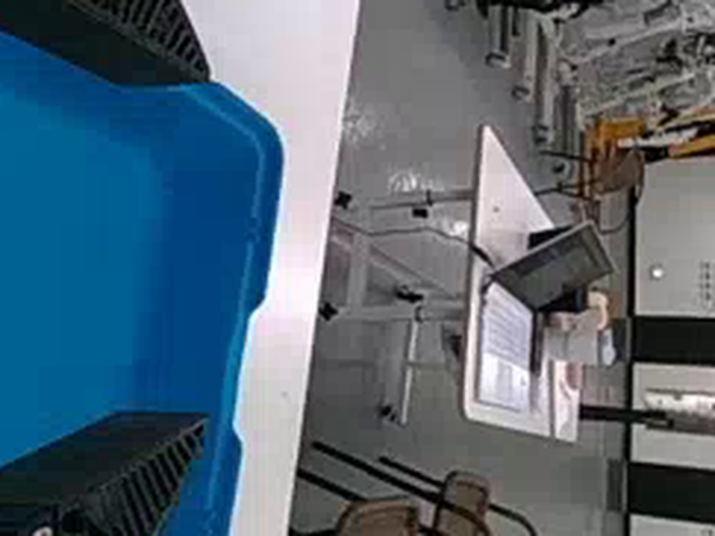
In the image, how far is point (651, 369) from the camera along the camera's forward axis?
7.892 m

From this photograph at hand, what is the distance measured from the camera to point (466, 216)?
10.544ft

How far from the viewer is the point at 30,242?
370 millimetres

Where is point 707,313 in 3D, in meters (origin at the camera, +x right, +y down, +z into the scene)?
(4.388, 0.582, 7.548)

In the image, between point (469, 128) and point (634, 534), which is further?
point (634, 534)

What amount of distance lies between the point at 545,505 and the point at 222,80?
16.484 feet

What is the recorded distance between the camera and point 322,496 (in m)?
2.078

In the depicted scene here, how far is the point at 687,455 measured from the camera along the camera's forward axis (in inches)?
310.11

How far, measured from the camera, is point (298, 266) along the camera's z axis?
603 mm

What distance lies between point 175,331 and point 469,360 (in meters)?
0.824

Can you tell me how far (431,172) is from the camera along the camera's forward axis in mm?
2824

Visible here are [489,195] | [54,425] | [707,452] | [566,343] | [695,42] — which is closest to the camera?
[54,425]

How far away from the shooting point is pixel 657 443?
808.2cm

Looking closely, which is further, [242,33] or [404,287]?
[404,287]

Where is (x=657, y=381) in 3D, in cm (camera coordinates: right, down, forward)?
(385.8, 146.7, 784.9)

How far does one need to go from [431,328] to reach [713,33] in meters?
2.702

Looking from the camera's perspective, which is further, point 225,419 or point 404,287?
point 404,287

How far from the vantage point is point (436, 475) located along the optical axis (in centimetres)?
290.5

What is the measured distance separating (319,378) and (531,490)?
9.797 ft

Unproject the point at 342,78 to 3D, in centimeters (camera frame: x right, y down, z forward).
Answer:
(-1.4, -19.8, 66.7)

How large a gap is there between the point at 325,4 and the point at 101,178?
33.3cm

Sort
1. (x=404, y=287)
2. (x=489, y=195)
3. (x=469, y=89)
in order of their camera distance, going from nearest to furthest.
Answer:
(x=489, y=195), (x=404, y=287), (x=469, y=89)

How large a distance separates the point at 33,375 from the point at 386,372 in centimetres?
212.3
